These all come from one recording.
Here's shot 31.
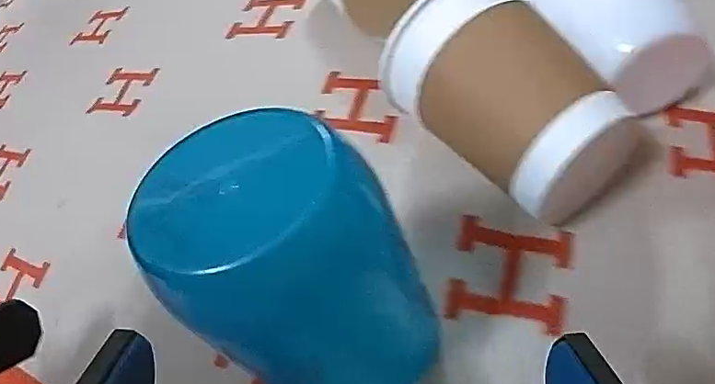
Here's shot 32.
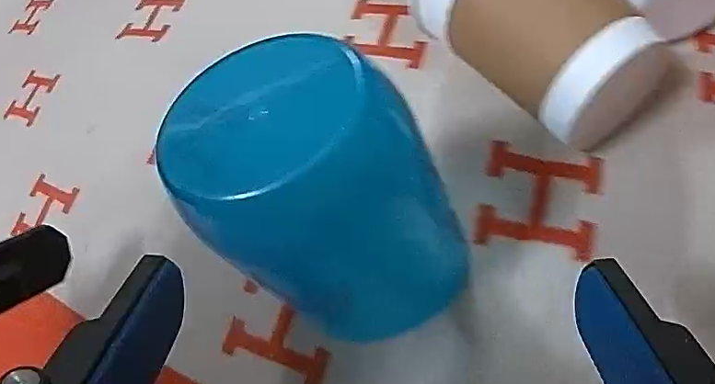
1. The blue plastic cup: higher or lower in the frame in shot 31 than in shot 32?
Lower.
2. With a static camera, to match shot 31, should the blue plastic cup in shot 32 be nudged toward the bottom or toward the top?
Toward the bottom.
